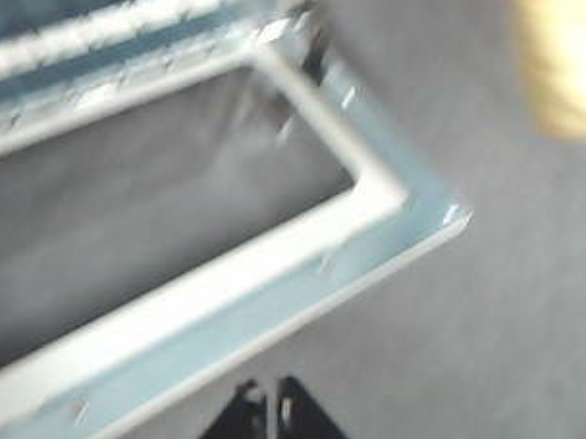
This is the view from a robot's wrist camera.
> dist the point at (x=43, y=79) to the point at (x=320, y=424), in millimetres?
They're about 320 mm apart.
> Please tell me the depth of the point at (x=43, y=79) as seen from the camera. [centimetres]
39 cm, roughly.
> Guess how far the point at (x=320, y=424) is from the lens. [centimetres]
The camera is 11 cm from the point at (x=320, y=424).
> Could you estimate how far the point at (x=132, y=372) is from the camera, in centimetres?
It's about 33 cm away.
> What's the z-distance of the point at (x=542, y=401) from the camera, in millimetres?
It's about 423 mm away.
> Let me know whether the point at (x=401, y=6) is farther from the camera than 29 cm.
yes
